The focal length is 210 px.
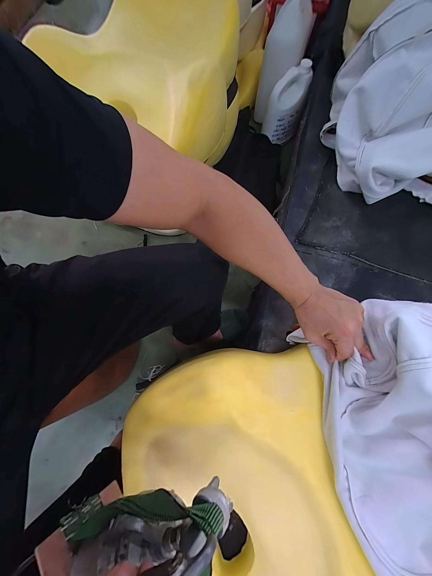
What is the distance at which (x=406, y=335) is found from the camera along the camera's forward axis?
0.295m

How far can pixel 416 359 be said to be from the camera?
280 mm

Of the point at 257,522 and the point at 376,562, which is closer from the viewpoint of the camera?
the point at 376,562

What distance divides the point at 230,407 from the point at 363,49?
838 millimetres

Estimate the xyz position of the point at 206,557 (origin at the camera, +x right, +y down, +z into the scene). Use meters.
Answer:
(-0.007, 0.190, 0.151)

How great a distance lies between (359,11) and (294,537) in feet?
4.399

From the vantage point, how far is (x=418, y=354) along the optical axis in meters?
0.281

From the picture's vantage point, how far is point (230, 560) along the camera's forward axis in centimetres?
39.9

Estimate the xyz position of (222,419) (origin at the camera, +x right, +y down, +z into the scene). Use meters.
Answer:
(0.011, 0.219, 0.356)

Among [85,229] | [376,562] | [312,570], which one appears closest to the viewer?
[376,562]

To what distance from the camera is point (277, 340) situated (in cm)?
51.0

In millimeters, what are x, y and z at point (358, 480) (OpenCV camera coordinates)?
(224, 303, 338)

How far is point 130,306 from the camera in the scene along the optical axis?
1.058 ft

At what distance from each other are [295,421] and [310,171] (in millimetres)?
644

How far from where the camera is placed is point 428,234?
559mm

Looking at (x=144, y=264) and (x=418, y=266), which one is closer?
(x=144, y=264)

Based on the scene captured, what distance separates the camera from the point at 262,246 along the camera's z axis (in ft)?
0.935

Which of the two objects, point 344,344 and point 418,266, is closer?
point 344,344

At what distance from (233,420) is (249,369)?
0.086m

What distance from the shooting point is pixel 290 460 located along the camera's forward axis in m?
0.365

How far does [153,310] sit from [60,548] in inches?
12.56

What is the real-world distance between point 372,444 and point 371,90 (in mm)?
758

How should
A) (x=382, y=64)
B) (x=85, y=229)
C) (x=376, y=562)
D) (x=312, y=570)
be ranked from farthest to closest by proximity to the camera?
1. (x=85, y=229)
2. (x=382, y=64)
3. (x=312, y=570)
4. (x=376, y=562)
